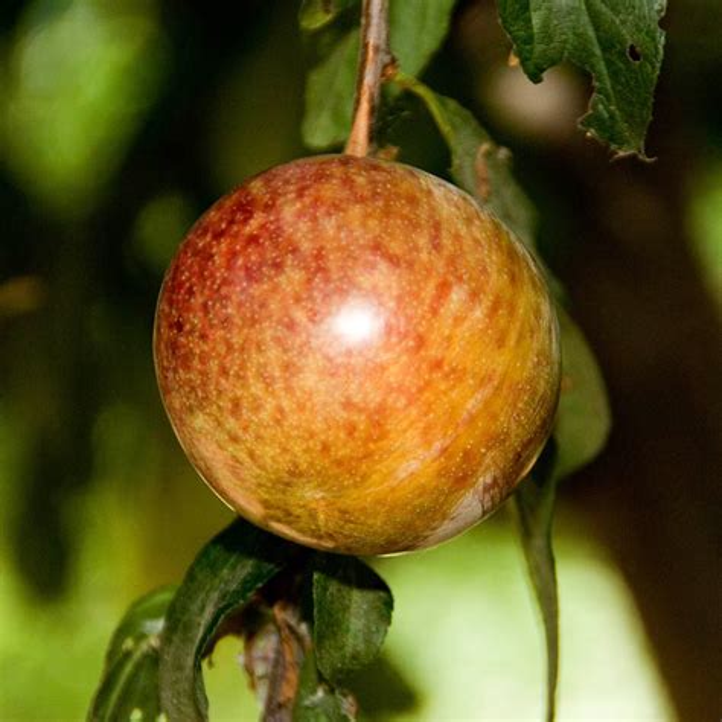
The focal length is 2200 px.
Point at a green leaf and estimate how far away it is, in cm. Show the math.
Pixel: (477, 160)
Edges: (404, 73), (532, 245)
Size in pixels = sqrt((532 - 404)**2 + (245 - 73)**2) = 214 px
Real size ~ 3.2 cm
Distance from the camera = focal length * real size / size in pixels = 2200 * 3.2 / 214 = 32.9 cm
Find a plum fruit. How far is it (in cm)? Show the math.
Pixel: (358, 354)
Edges: (188, 235), (526, 472)
Size in pixels = sqrt((526 - 188)**2 + (472 - 235)**2) = 413 px
Real size ~ 4.9 cm
Distance from the camera = focal length * real size / size in pixels = 2200 * 4.9 / 413 = 26.1 cm
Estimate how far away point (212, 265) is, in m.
0.267
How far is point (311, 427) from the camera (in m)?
0.258
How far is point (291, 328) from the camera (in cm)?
25.9
